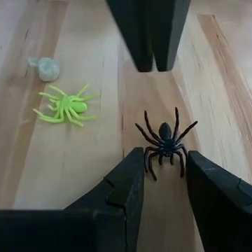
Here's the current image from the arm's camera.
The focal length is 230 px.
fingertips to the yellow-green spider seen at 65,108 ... 2.5 in
